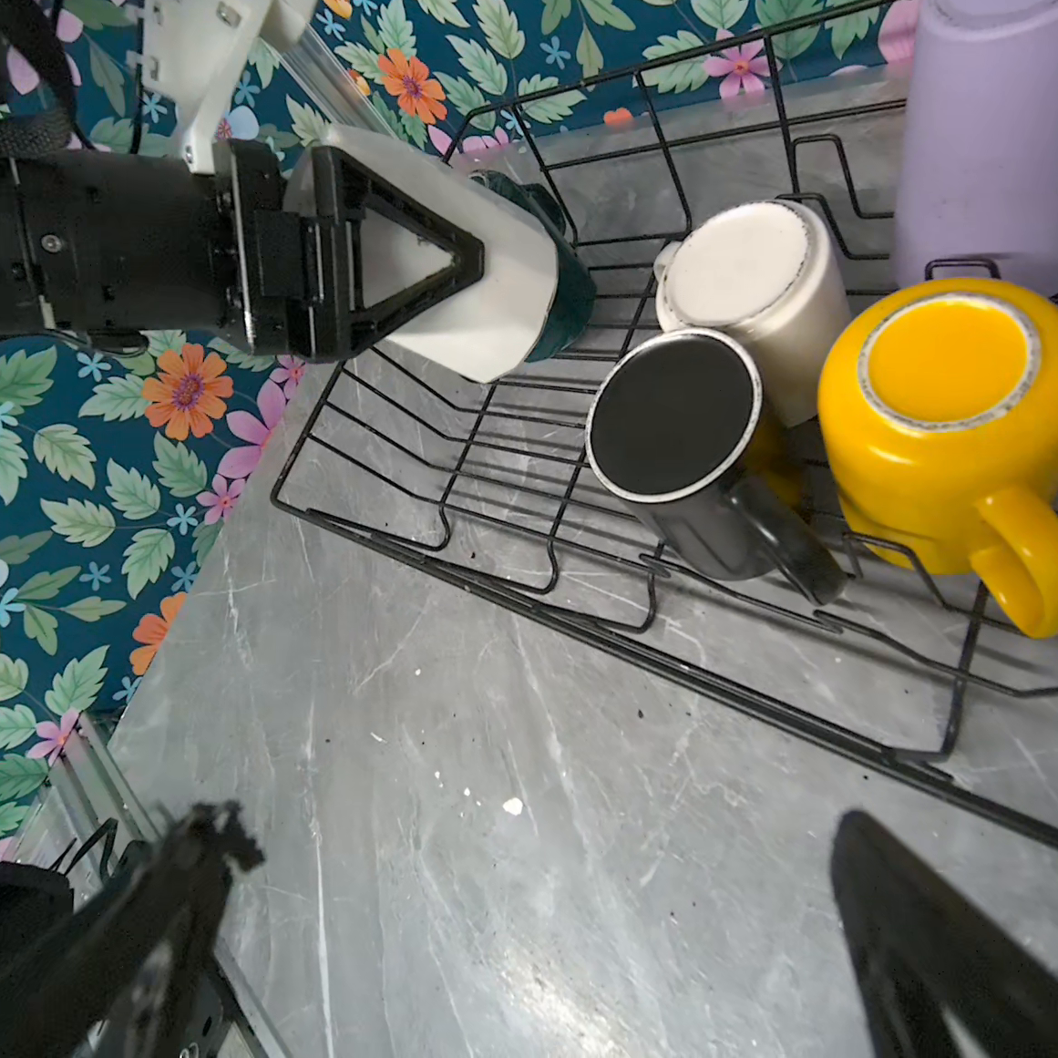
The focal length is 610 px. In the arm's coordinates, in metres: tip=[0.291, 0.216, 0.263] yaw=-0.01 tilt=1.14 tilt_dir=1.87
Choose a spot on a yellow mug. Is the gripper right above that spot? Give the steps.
Yellow mug: at (957, 376)
Going straight down, the gripper lands at: (829, 891)
Gap right in the picture ≈ 0.099 m
Gap up in the picture ≈ 0.131 m
Picture right, in the arm's axes = (cos(yaw), sin(yaw)) = (cos(-0.01), sin(-0.01)) = (1.000, -0.010)
Picture up, in the arm's axes = (-sin(yaw), cos(yaw)) = (0.010, 1.000)
Move = gap right × picture right + gap up × picture up = 0.099 × (1.000, -0.010) + 0.131 × (0.010, 1.000) = (0.100, 0.130) m
New position = tip + move = (0.291, 0.216) + (0.100, 0.130) = (0.391, 0.346) m
Length of the move = √(0.100² + 0.130²) = 0.164 m
Lined up (within 0.02 m)? 0.164 ≥ 0.02, so no
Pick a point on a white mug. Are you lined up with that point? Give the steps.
White mug: at (750, 281)
Going straight down, the gripper lands at: (829, 891)
Gap right in the picture ≈ 0.048 m, after correcting for the viewing angle (in raw pixels, the point is left of the landing spot)
Gap up in the picture ≈ 0.221 m
Picture right, in the arm's axes = (cos(yaw), sin(yaw)) = (cos(-0.01), sin(-0.01)) = (1.000, -0.010)
Picture up, in the arm's axes = (-sin(yaw), cos(yaw)) = (0.010, 1.000)
Move = gap right × picture right + gap up × picture up = 0.048 × (1.000, -0.010) + 0.221 × (0.010, 1.000) = (0.050, 0.221) m
New position = tip + move = (0.291, 0.216) + (0.050, 0.221) = (0.341, 0.437) m
Length of the move = √(0.050² + 0.221²) = 0.227 m
Lined up (within 0.02 m)? 0.227 ≥ 0.02, so no
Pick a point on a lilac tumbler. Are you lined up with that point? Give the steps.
Lilac tumbler: at (1018, 61)
Going straight down, the gripper lands at: (829, 891)
Gap right in the picture ≈ 0.152 m
Gap up in the picture ≈ 0.226 m
Picture right, in the arm's axes = (cos(yaw), sin(yaw)) = (cos(-0.01), sin(-0.01)) = (1.000, -0.010)
Picture up, in the arm's axes = (-sin(yaw), cos(yaw)) = (0.010, 1.000)
Move = gap right × picture right + gap up × picture up = 0.152 × (1.000, -0.010) + 0.226 × (0.010, 1.000) = (0.154, 0.224) m
New position = tip + move = (0.291, 0.216) + (0.154, 0.224) = (0.445, 0.440) m
Length of the move = √(0.154² + 0.224²) = 0.272 m
Lined up (within 0.02 m)? 0.272 ≥ 0.02, so no
